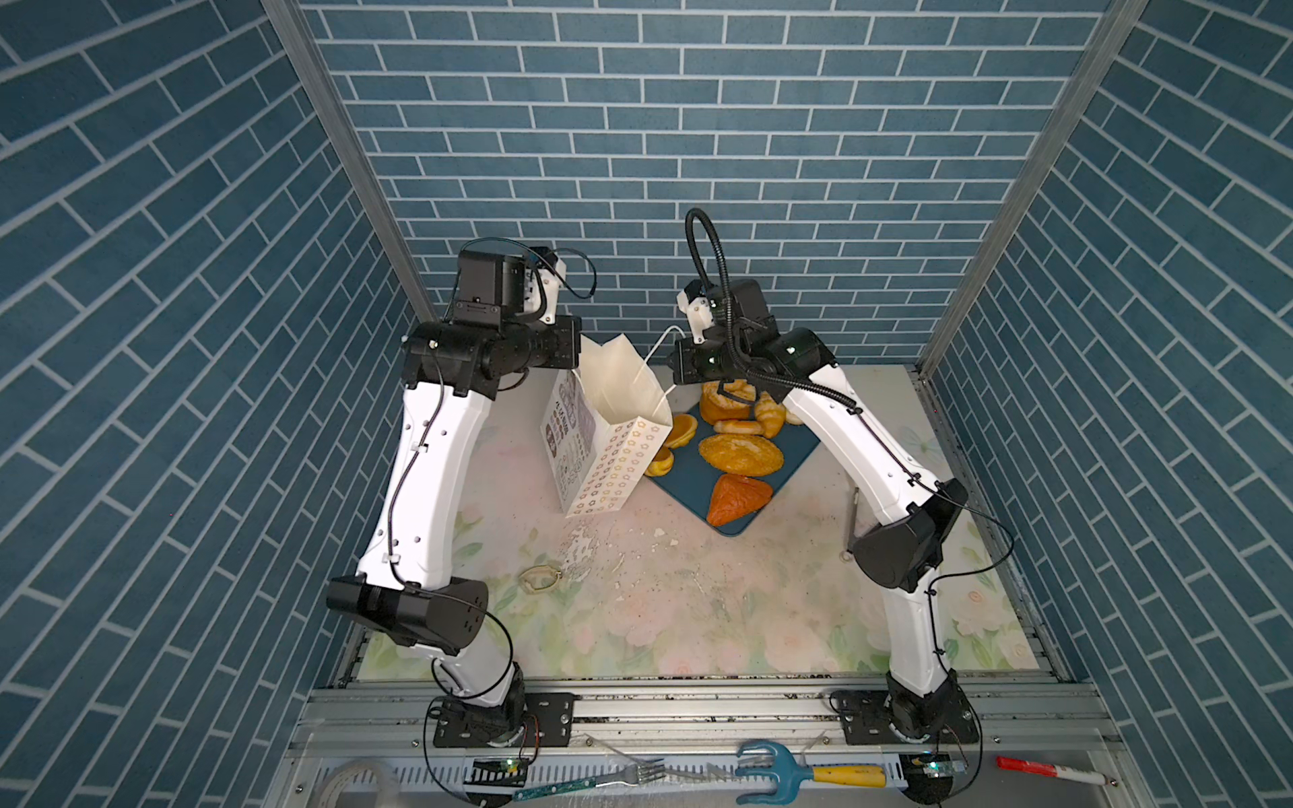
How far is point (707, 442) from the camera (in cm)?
105.2
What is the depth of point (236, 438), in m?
0.645
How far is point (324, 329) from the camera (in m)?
0.818
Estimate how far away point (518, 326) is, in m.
0.566
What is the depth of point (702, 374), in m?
0.713
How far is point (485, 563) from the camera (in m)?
0.924
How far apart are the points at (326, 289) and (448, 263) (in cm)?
27.7
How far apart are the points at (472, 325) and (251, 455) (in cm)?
42.2
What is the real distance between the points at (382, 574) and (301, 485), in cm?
46.5
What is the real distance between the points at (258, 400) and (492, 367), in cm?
44.6
